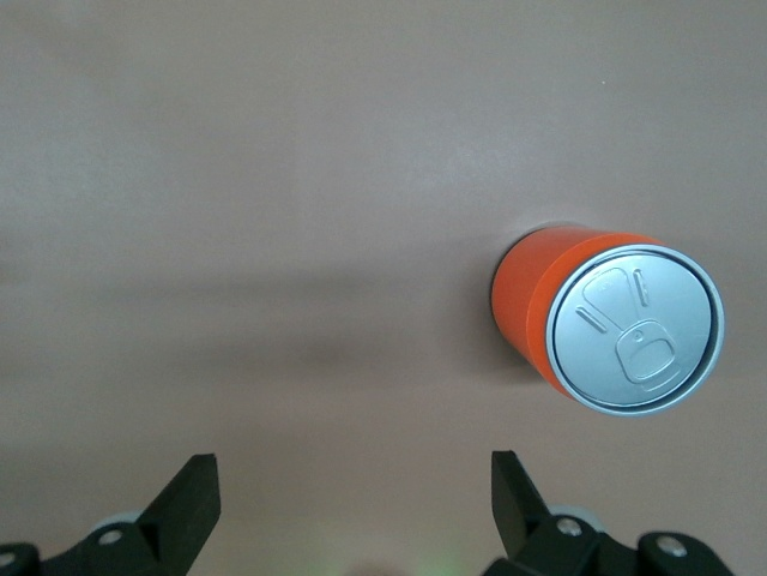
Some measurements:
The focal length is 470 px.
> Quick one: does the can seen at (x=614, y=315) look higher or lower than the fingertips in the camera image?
The can seen at (x=614, y=315) is higher in the camera image.
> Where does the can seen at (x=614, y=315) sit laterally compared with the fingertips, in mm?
From here, 224 millimetres to the right.
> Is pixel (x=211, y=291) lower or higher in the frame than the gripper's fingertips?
In the frame, pixel (x=211, y=291) appears higher than the gripper's fingertips.
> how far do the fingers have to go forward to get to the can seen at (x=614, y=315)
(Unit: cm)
Roughly 26.4 centimetres ahead of the tips.
